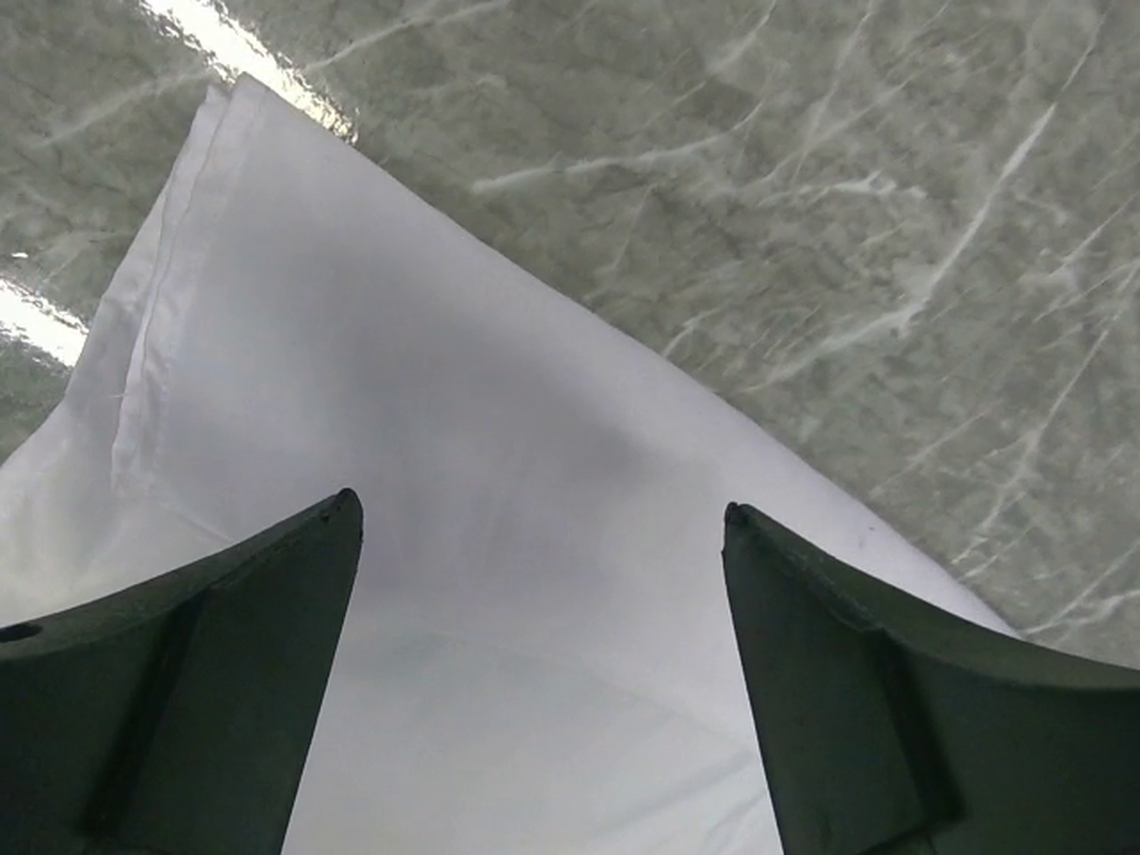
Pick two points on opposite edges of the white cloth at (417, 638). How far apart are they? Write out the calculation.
True size ≈ 20.7 cm
Edge pixels: (292, 822), (624, 335)
Apparent size = √((624 − 292)² + (822 − 335)²) = 589 px
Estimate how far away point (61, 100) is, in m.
0.159
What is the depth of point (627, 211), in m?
0.216
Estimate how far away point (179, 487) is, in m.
0.192
